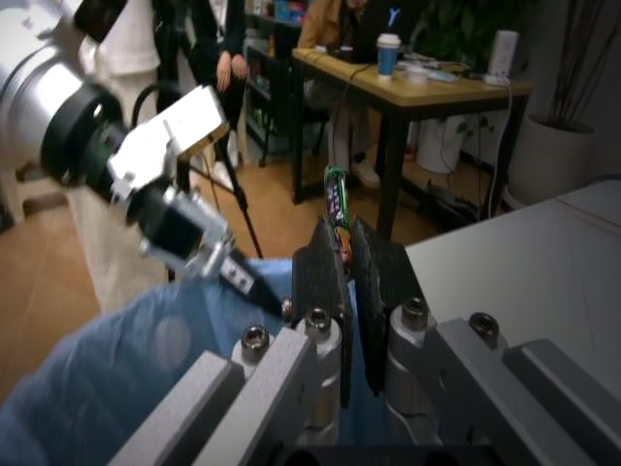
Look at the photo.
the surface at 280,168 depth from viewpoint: 2.54 meters
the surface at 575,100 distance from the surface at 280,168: 2.03 meters
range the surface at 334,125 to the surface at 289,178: 0.55 meters
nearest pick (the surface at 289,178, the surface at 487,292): the surface at 487,292
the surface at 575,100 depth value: 2.01 meters
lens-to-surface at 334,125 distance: 1.99 meters
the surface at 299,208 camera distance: 2.10 meters
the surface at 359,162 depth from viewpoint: 2.14 meters
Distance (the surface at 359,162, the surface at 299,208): 0.47 meters
